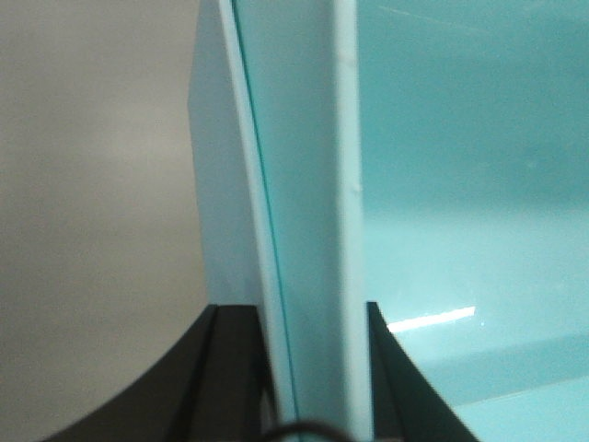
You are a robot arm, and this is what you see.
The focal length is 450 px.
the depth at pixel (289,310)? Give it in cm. 9.4 cm
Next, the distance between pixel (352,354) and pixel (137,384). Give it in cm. 3.5 cm
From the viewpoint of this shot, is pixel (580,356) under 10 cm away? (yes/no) no
